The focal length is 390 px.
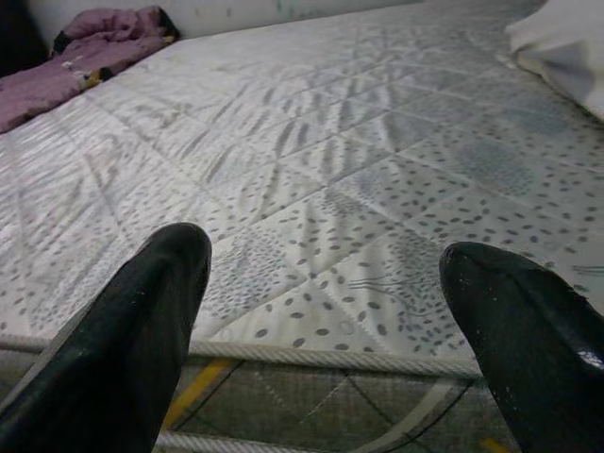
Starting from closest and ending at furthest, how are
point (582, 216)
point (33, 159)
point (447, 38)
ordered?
point (582, 216) < point (33, 159) < point (447, 38)

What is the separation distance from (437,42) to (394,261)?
26.89 inches

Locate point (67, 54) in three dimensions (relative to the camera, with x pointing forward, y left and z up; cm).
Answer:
(139.3, 85.9, 62.9)

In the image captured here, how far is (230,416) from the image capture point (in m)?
0.26

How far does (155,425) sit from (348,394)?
18.5 cm

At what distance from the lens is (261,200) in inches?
15.81

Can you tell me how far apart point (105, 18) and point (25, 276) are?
1.36 metres

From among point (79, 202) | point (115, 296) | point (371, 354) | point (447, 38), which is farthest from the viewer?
point (447, 38)

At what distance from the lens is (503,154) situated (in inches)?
15.80

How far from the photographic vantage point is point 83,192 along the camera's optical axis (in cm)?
49.7

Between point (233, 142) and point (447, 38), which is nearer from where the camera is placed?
point (233, 142)

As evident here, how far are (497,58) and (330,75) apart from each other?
294mm

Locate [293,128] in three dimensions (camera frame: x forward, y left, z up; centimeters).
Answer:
(54.4, 1.3, 13.9)

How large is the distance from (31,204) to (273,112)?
36.2cm

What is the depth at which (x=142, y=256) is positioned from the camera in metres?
0.08

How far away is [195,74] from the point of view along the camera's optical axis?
36.69 inches

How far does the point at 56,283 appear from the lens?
350 millimetres

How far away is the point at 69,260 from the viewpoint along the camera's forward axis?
37.7 cm

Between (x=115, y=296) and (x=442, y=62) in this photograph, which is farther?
(x=442, y=62)

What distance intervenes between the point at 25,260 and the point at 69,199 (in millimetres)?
122

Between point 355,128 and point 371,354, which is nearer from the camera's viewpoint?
point 371,354

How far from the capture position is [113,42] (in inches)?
54.55

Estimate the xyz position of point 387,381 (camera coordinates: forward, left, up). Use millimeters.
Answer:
(230, -51, -94)
